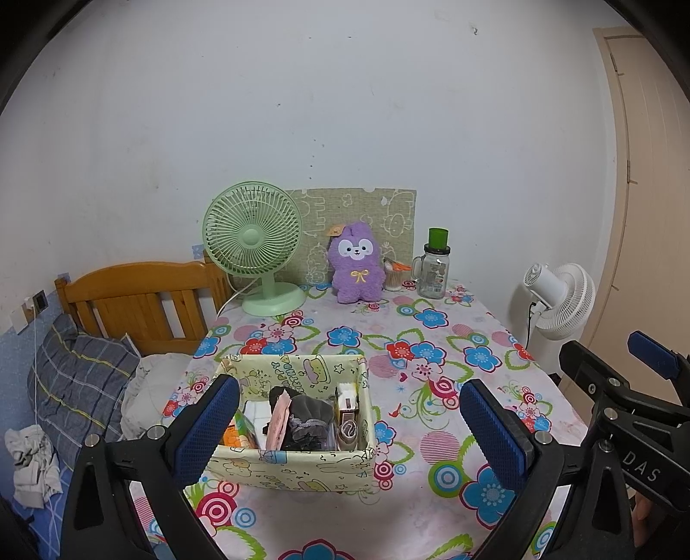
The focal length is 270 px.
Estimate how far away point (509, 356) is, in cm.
47.1
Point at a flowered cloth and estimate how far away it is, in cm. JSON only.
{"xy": [431, 344], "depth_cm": 52.4}
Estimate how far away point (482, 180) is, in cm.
70.4
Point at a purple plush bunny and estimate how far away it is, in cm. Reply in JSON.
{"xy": [356, 268], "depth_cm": 67.6}
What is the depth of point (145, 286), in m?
0.72
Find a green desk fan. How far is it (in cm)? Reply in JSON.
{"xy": [254, 250], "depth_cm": 52.3}
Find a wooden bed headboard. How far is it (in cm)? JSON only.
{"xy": [138, 297], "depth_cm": 73.1}
